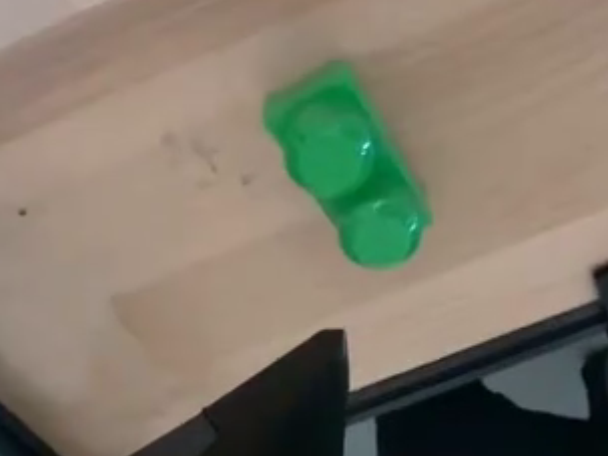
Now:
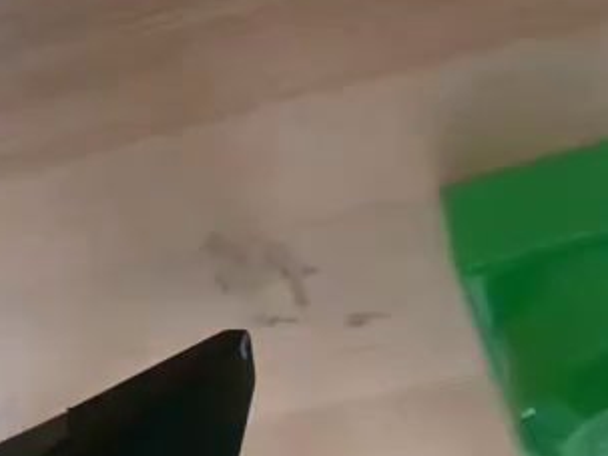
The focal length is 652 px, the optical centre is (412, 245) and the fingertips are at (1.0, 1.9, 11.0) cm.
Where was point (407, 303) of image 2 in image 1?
[267, 165]
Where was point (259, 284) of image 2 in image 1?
[191, 163]
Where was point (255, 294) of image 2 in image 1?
[190, 169]
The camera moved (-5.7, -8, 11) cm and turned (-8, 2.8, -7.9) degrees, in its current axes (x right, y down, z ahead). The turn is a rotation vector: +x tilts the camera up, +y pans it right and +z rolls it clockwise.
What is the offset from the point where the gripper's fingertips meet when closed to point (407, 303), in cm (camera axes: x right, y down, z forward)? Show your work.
In image 1: (267, 165)
Lens distortion: small
Corrected for the turn = (267, 165) rotated by (8, -2.8, 7.9) degrees = (248, 47)
Shift in y = 47 − 303 = -256 px
Pixels from centre = 47 − 245 = -198 px
Depth = (focal length × move down − pixels from centre × move ahead) / shift = (652 × (-8) − (-198) × 11) / (-256) = (-5216 − (-2178)) / (-256) = -3038 / (-256) = 11.9 cm
Right of the camera = (x − centre x) × depth / focal length = (407 − 412) × 11.9 / 652 = -0.1 cm
Down from the camera = (y − centre y) × depth / focal length = (303 − 245) × 11.9 / 652 = 1.1 cm
From the fingertips = (right, down, depth) − fingertips = (-0.1, 1.1, 11.9) − (1.0, 1.9, 11.0) = (-1.1, -0.8, 0.9) cm
Between the fingers? maybe
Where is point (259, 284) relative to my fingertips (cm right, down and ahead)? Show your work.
In image 1: (191, 163)
Lens distortion: small
Corrected for the turn = (191, 163) rotated by (8, -2.8, 7.9) degrees = (168, 32)
Shift in y = 32 − 284 = -252 px
Pixels from centre = 32 − 245 = -213 px
Depth = (focal length × move down − pixels from centre × move ahead) / shift = (652 × (-8) − (-213) × 11) / (-252) = (-5216 − (-2343)) / (-252) = -2873 / (-252) = 11.4 cm
Right of the camera = (x − centre x) × depth / focal length = (259 − 412) × 11.4 / 652 = -2.7 cm
Down from the camera = (y − centre y) × depth / focal length = (284 − 245) × 11.4 / 652 = 0.7 cm
From the fingertips = (right, down, depth) − fingertips = (-2.7, 0.7, 11.4) − (1.0, 1.9, 11.0) = (-3.7, -1.2, 0.4) cm
Between the fingers? maybe
